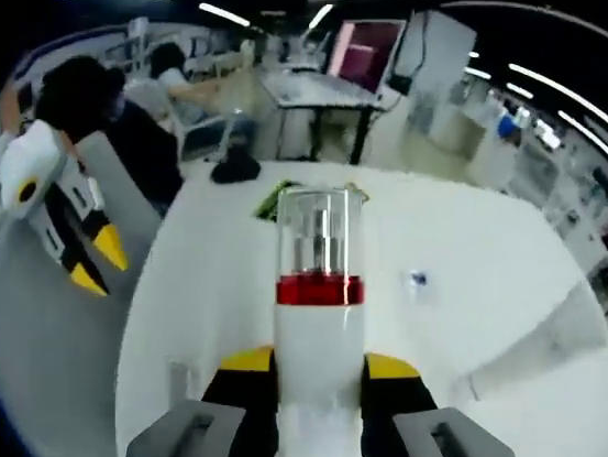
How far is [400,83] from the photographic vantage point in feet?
11.20

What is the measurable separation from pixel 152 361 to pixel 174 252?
156 millimetres

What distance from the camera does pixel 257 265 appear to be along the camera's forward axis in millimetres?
293

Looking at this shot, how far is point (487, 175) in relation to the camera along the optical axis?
195.8 centimetres

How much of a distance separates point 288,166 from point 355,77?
1.173 ft

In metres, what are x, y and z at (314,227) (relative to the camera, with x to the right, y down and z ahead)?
(0.004, 0.000, 0.095)

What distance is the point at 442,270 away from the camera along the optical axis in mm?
312

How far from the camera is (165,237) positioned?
1.030 ft

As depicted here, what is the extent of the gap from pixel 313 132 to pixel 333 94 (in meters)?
1.15

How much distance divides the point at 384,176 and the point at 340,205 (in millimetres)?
448

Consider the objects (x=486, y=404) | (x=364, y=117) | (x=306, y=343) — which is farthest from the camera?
(x=364, y=117)

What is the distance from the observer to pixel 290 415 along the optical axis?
79mm

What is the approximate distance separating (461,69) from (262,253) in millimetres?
4577

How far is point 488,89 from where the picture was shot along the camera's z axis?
267.2 cm

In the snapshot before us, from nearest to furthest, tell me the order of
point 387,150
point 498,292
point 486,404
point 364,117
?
1. point 486,404
2. point 498,292
3. point 364,117
4. point 387,150

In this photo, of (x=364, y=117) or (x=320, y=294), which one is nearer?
(x=320, y=294)

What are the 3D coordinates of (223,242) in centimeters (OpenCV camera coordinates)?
(-11.4, 1.9, 31.6)

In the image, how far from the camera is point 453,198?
0.48 m

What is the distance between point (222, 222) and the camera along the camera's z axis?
0.34 metres

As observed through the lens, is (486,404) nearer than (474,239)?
Yes

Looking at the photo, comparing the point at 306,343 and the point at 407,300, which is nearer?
the point at 306,343

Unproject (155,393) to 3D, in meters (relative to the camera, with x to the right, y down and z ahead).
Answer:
(-0.159, 0.163, 0.158)

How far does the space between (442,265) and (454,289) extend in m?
0.04
